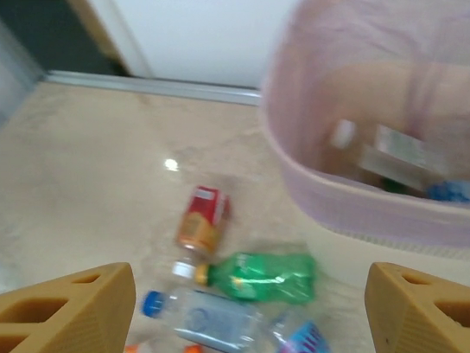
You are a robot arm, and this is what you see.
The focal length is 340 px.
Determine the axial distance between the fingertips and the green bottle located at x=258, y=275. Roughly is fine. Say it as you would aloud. Twenty-five centimetres
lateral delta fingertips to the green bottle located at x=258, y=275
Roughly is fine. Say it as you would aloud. Right one centimetre
